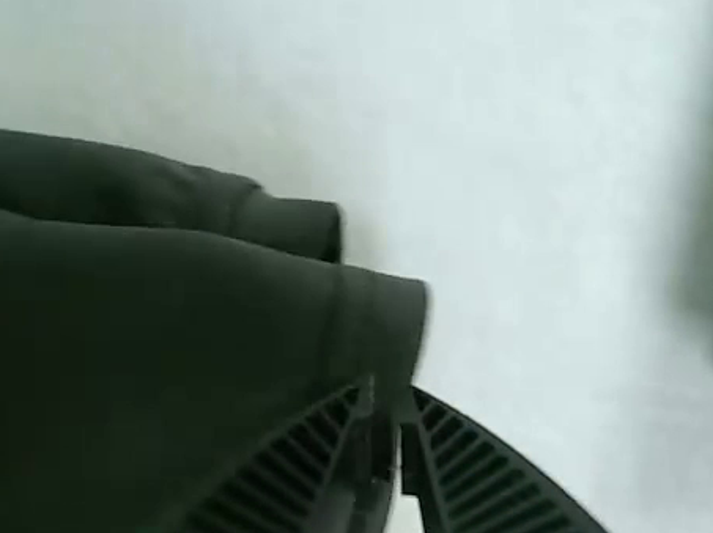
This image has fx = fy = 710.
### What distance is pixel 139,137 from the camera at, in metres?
The camera is 0.157 metres from pixel 139,137.

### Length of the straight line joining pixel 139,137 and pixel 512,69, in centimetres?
About 7.9 centimetres.

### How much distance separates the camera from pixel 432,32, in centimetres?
I'd say 14.7 centimetres.

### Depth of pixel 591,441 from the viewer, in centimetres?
It's 15.5 centimetres away.

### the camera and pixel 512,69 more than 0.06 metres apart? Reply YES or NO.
YES

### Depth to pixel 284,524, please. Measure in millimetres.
Maybe 94 millimetres.

